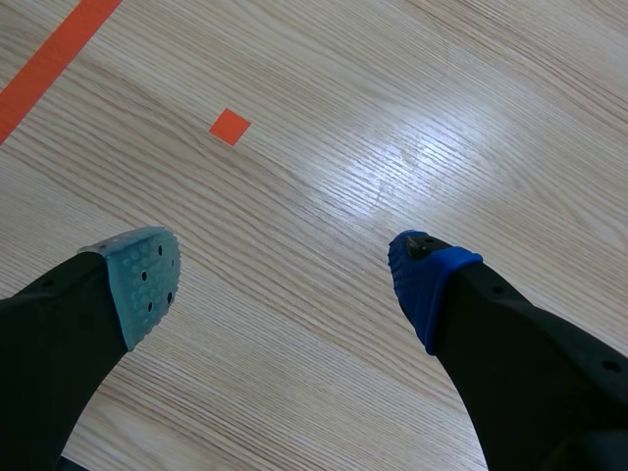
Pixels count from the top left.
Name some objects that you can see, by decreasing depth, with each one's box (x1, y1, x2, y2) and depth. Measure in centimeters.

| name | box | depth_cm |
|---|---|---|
| orange tape square | [209, 109, 250, 146] | 25.4 |
| orange tape strip | [0, 0, 122, 144] | 23.7 |

